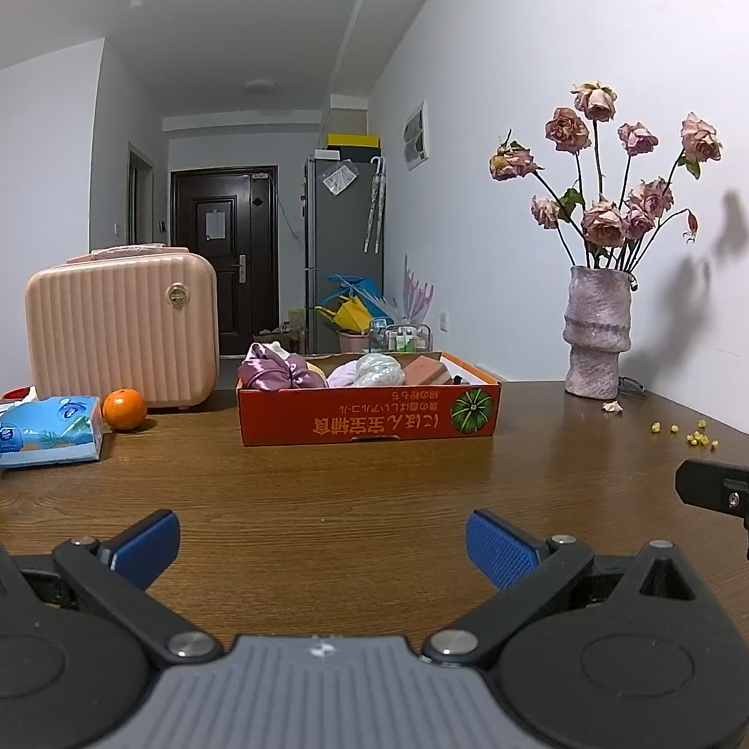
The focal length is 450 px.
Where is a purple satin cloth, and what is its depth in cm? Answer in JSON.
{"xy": [270, 373], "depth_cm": 52.5}
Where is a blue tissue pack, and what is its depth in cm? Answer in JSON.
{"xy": [47, 432], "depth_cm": 44.9}
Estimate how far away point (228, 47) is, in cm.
252.6
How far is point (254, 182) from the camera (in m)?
4.501
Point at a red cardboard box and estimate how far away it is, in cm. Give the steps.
Position in the image: (367, 416)
Endpoints: (238, 404), (500, 392)
Apparent span = sqrt((500 - 238)^2 + (404 - 392)^2) = 262 px
Real span ≈ 32.7 cm
Depth = focal length * real span / apparent span = 450 * 32.7 / 262 = 56.2 cm
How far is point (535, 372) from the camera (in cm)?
133.4
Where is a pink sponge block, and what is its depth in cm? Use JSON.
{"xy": [426, 367], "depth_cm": 59.2}
